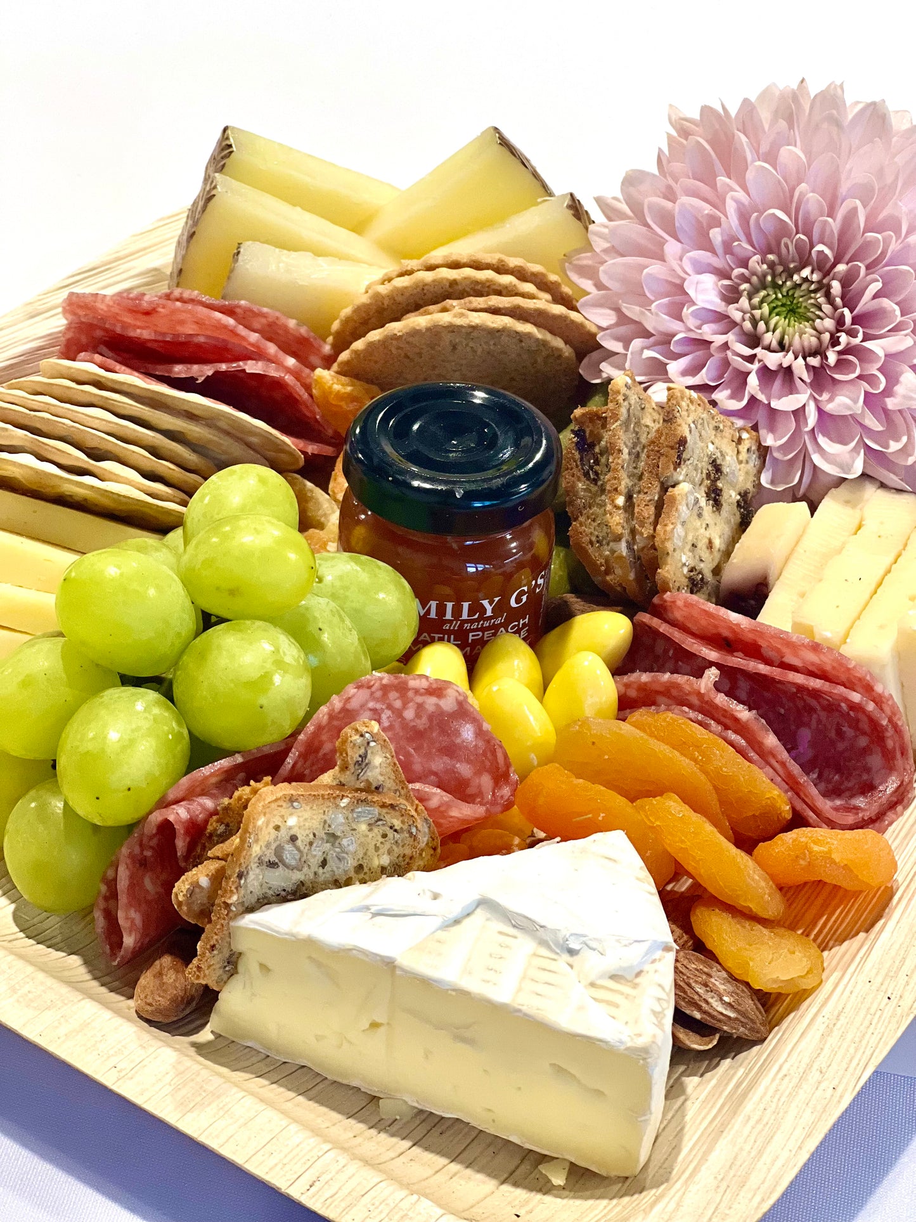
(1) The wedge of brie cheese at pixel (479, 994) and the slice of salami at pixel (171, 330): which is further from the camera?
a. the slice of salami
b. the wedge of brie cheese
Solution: a
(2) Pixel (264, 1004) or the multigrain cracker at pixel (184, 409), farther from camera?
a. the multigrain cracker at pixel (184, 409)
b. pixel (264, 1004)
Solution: a
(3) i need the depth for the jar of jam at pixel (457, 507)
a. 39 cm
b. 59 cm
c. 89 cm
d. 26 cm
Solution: a
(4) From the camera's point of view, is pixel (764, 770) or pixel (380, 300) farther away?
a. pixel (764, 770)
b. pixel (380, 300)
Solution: b
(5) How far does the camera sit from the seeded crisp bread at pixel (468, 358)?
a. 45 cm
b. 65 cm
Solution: a
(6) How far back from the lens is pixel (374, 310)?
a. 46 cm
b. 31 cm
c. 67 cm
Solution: a
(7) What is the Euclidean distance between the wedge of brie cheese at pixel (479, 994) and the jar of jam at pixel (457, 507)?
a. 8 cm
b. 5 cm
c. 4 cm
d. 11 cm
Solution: d
